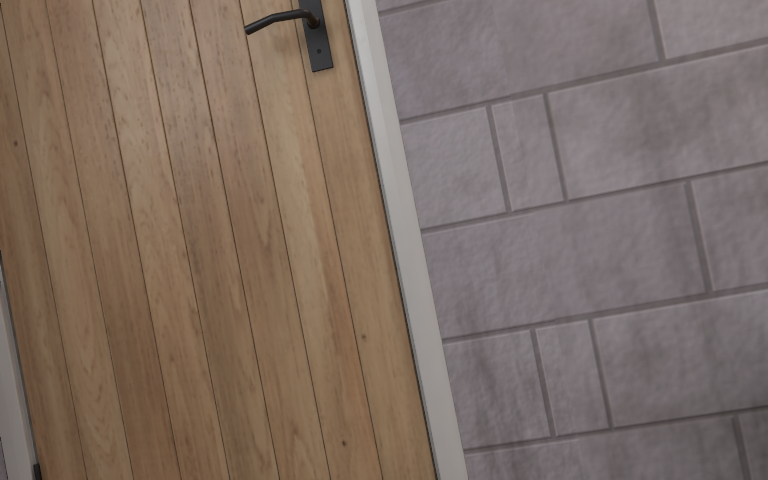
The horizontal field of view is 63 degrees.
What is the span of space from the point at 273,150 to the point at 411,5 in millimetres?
364

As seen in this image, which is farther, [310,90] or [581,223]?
[310,90]

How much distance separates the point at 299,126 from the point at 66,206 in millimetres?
496

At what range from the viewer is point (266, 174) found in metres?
1.176

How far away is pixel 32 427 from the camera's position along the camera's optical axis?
1253 millimetres

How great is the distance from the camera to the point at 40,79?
123.9cm

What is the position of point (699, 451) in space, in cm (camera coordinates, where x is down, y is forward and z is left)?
(35.8, 105.7, -53.4)

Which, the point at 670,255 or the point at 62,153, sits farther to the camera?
the point at 62,153

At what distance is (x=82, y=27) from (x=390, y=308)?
0.816 m

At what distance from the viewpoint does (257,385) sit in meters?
1.181

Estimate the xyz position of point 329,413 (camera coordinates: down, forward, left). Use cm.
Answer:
(32.3, 116.2, 10.1)

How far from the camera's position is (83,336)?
1.230 metres

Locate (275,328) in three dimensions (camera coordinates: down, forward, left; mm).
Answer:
(167, 1175, 204)

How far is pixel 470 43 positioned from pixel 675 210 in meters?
0.455

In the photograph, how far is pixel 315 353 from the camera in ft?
3.822

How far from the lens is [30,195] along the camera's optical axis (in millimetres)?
1244

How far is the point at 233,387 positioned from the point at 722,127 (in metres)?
0.985

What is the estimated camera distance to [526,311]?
1.095 meters

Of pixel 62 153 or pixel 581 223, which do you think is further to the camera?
pixel 62 153

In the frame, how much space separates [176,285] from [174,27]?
496 mm

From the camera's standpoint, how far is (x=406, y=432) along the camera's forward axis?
114.2 centimetres
